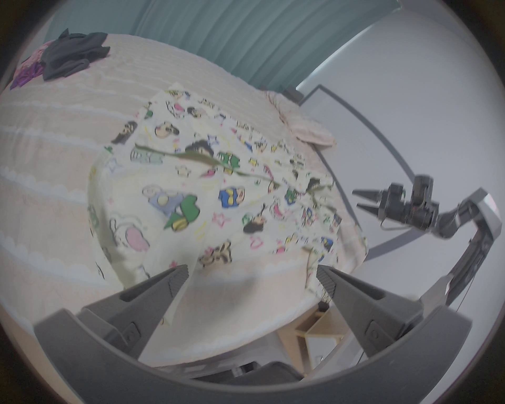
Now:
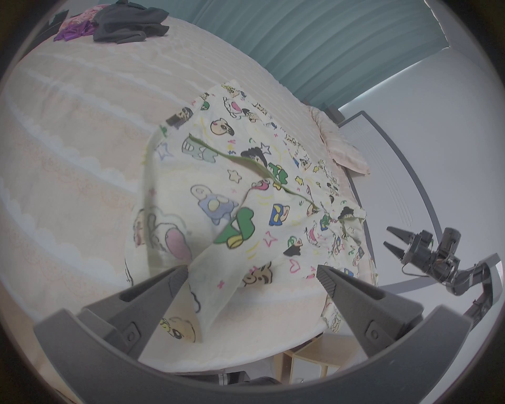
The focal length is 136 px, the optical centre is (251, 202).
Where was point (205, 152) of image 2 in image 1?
[152, 156]
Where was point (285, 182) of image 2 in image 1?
[237, 166]
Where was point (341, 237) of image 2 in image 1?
[312, 207]
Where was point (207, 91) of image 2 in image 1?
[150, 100]
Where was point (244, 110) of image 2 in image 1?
[188, 109]
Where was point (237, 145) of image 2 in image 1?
[181, 143]
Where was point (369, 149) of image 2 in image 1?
[332, 120]
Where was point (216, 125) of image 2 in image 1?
[161, 129]
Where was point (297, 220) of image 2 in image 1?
[256, 199]
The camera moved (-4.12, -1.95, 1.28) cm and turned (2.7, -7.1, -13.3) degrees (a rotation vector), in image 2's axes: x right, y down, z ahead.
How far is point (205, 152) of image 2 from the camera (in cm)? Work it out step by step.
Same point in image 1: (152, 156)
Lens distortion: too large to triangulate
Depth by eye ≈ 16.4 cm
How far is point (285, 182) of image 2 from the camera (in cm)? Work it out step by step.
Same point in image 1: (237, 166)
Lens distortion: small
With the camera's turn undone = (237, 166) rotated by (-2.7, 7.1, 13.3) degrees = (262, 172)
Parallax in x = 262 − 285 = -23 px
Pixels from centre = 262 − 251 = 11 px
Depth = (focal length × move right − pixels from centre × move ahead) ÷ parallax = (136 × (-4.12) − 11 × 1.28) ÷ (-23) = (-560.32 − 14.08) ÷ (-23) = -574.4 ÷ (-23) = 25.0 cm
